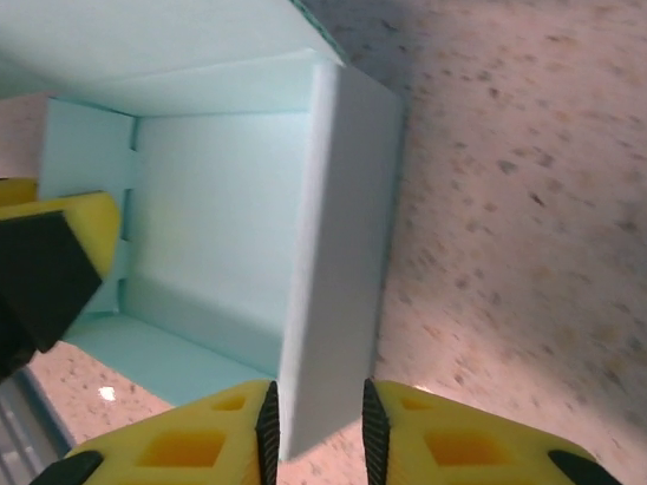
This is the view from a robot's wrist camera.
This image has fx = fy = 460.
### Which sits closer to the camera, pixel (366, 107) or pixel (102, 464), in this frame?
Looks like pixel (102, 464).

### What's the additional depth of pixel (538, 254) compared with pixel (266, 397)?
It's 4.0 centimeters deeper.

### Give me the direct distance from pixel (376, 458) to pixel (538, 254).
Best guess: 7.2 centimeters.

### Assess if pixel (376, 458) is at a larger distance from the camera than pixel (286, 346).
No.

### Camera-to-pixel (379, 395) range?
It's roughly 8.1 centimeters from the lens.

